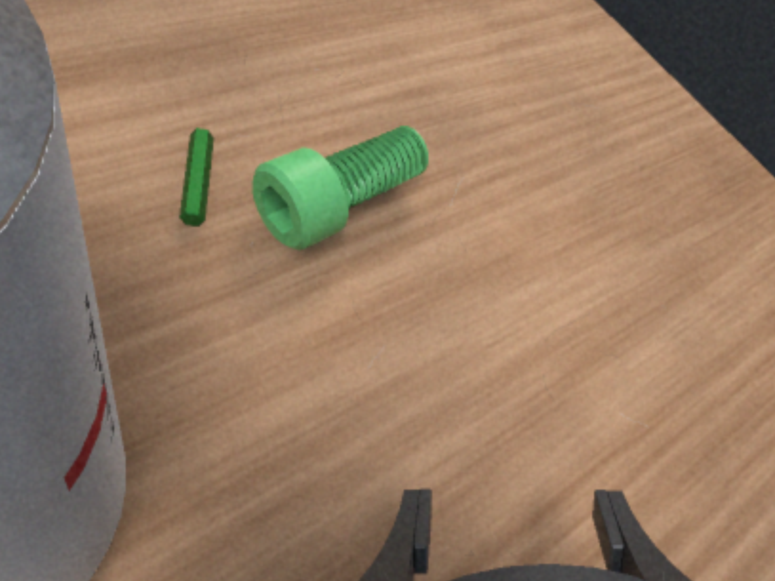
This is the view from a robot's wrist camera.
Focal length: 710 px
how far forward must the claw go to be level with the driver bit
80 millimetres in the pointing direction.
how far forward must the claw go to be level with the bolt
71 millimetres in the pointing direction.
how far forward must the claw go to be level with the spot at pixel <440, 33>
183 millimetres in the pointing direction.
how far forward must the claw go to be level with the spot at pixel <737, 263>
133 millimetres in the pointing direction.
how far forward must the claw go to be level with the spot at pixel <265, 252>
74 millimetres in the pointing direction.
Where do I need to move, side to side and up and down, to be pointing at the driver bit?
It needs 83 millimetres left and 52 millimetres up.
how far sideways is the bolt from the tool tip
44 millimetres left or so.
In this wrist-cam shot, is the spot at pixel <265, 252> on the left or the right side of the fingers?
Going by the photo, left.
